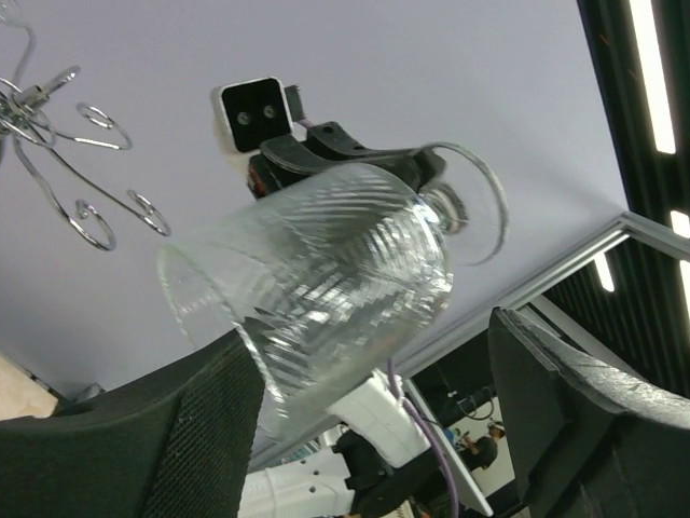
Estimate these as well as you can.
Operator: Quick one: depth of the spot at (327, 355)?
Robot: roughly 147 millimetres
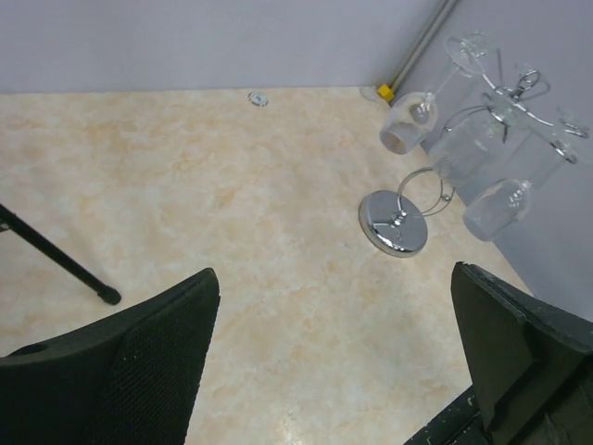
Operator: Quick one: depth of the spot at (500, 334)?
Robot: roughly 100 millimetres
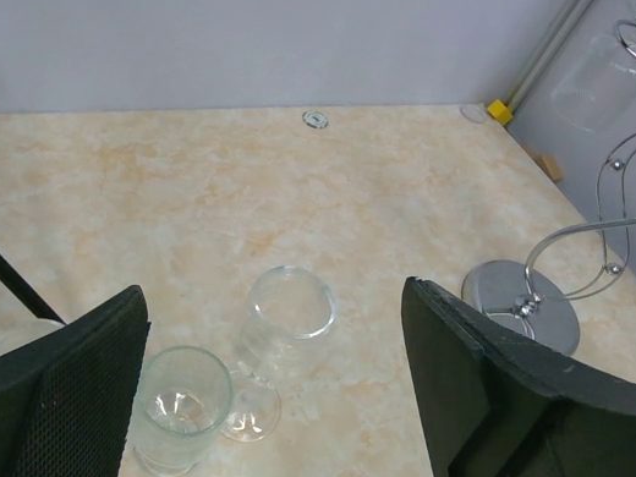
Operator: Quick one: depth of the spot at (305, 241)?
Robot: roughly 643 millimetres
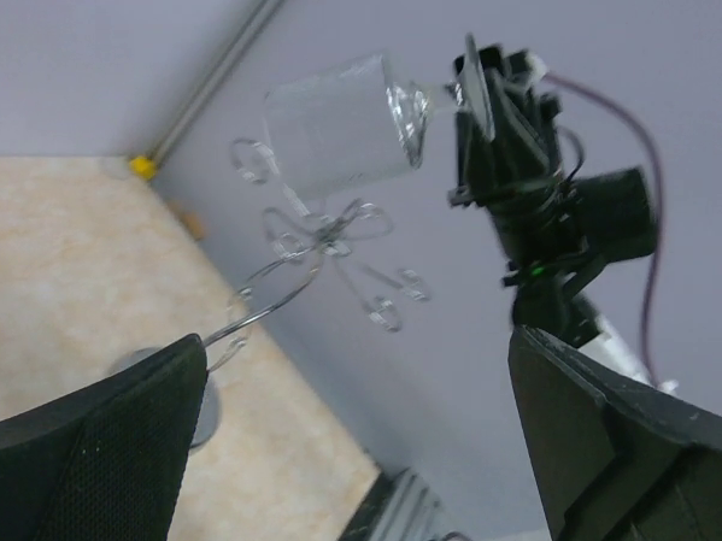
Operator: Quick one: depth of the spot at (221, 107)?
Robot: roughly 917 millimetres
